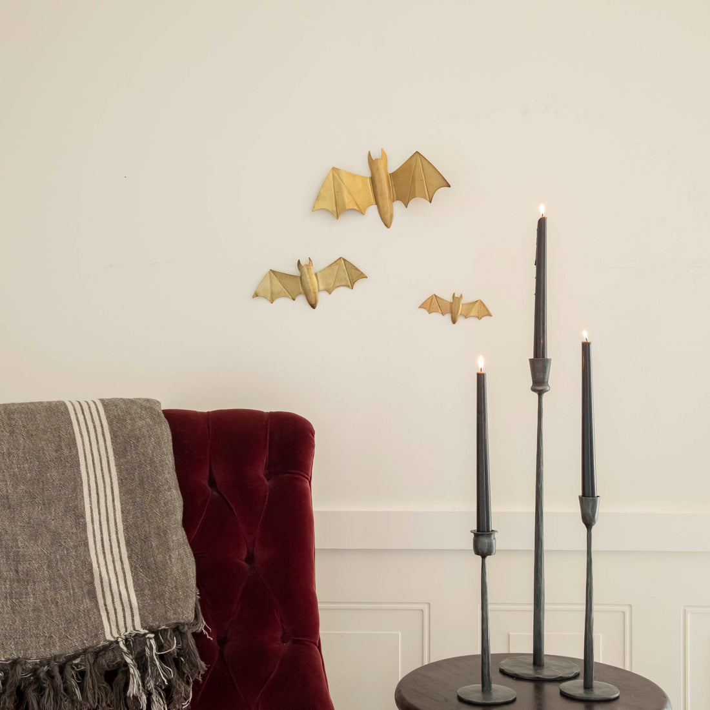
i need the depth for the black taper candle near (x=481, y=457)
[m] The camera is 1.63 metres from the black taper candle near (x=481, y=457).
i need the depth for the large gold bat near (x=379, y=186)
[m] The camera is 2.18 metres from the large gold bat near (x=379, y=186).
i need the depth for the short candlestick near (x=589, y=681)
[m] The camera is 1.67 metres from the short candlestick near (x=589, y=681).
i need the depth for the tall candlestick near (x=541, y=385)
[m] The camera is 1.75 metres from the tall candlestick near (x=541, y=385).
i need the depth for the surface at (x=177, y=488)
[m] The camera is 1.85 metres from the surface at (x=177, y=488).
i need the depth for the surface at (x=237, y=15)
[m] The camera is 2.22 metres from the surface at (x=237, y=15).
